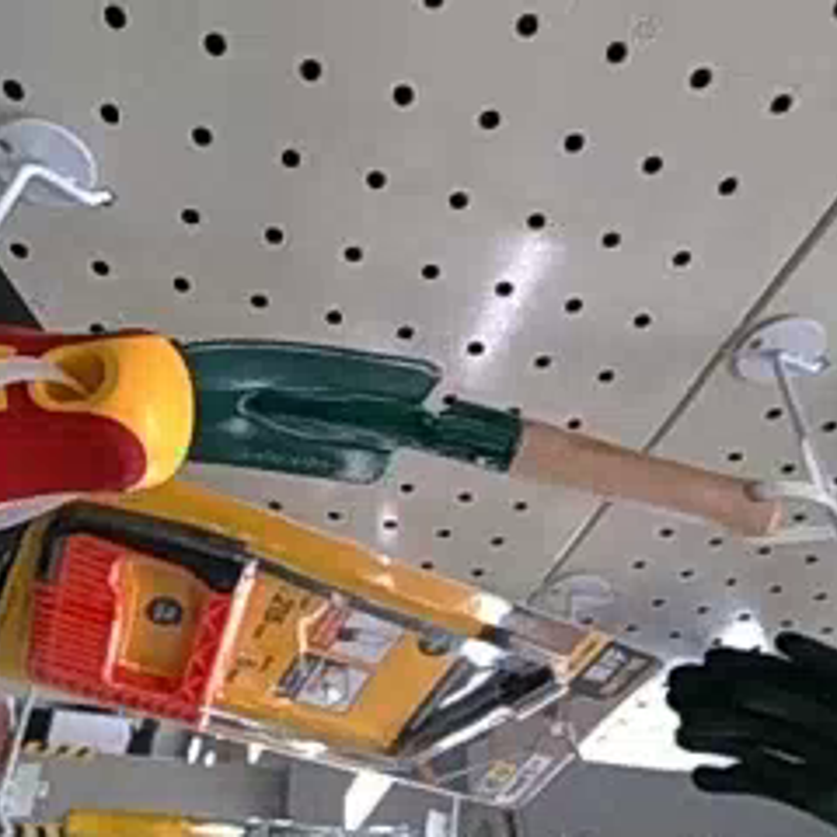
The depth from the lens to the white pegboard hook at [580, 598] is 421 mm.
